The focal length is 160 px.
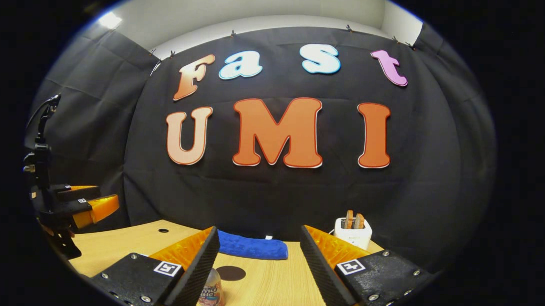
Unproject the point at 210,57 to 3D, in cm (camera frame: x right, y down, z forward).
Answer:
(-35.7, -68.0, 76.6)

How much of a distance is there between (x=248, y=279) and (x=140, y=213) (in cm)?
81.9

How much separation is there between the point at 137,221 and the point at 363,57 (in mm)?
1706

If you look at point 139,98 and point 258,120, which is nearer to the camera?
point 258,120

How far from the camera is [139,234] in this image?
405 millimetres

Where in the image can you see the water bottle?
[212, 290]

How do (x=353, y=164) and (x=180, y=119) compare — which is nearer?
(x=353, y=164)

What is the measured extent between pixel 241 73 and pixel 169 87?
473mm

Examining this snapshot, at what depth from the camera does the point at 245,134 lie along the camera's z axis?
60.3 centimetres

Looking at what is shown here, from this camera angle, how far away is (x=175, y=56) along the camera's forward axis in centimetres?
83.0

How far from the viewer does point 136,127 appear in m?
0.736

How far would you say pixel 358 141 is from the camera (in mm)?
531

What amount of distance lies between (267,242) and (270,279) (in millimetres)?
198

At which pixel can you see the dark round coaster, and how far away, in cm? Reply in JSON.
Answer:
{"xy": [230, 273], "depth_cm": 31.8}

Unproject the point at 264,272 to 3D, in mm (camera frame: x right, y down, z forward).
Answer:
(-12, 383, 332)

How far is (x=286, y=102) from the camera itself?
0.604m

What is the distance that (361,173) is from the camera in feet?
1.691

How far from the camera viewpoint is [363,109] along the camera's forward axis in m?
0.543

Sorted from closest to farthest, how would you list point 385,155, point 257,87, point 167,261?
1. point 167,261
2. point 385,155
3. point 257,87
